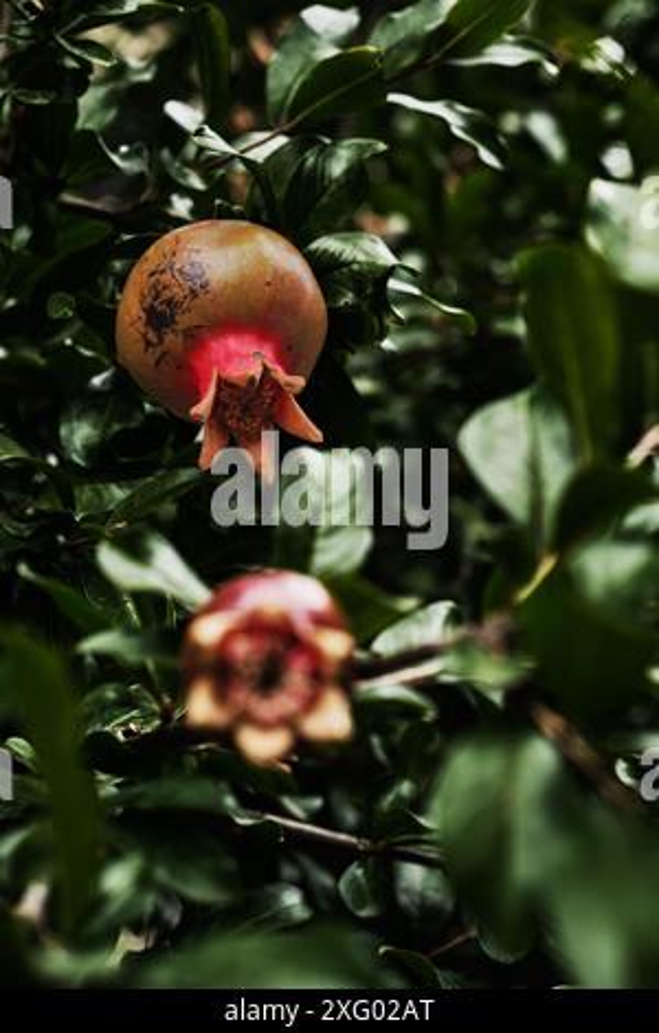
- the glossy green leaf at (576, 339) z-depth (cm): 44.5
- required jaw opening for the ripening pomegranate at (225, 330) (cm): 6.4
- the pomegranate calyx at (251, 409) physical width (cm): 3.5
- the glossy green leaf at (576, 339) size along longest axis (cm): 5.1
- the glossy green leaf at (576, 339) grasp width (cm): 2.0
- the ripening pomegranate at (225, 330) distance to camera (cm): 58.3
